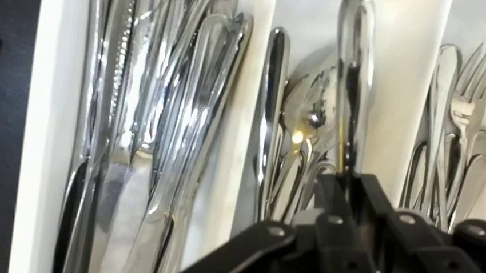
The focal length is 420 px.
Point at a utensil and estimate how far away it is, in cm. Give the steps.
Position in the image: (356, 6)
Opposite edges: (337, 93), (369, 94)
Size in the image = √((369 − 337)² + (94 − 93)²) = 32 px
Actual size ≈ 1.2 cm
Depth = focal length × actual size ÷ size in the image = 420 × 1.2 ÷ 32 = 15.8 cm
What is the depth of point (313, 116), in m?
0.256
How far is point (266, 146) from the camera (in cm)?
24.6
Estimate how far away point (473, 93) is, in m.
0.284
